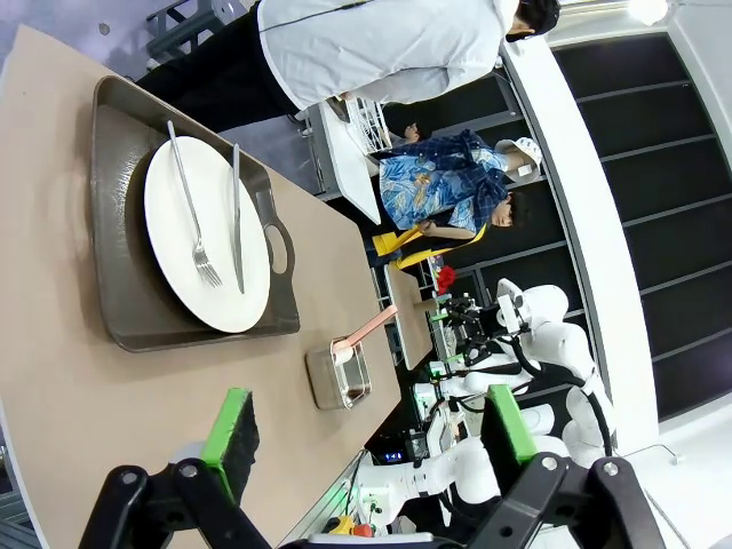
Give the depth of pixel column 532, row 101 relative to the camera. It's roughly 407 cm from the lens.
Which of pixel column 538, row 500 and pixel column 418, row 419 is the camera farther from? pixel column 418, row 419
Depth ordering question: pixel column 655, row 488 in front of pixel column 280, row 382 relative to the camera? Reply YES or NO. NO
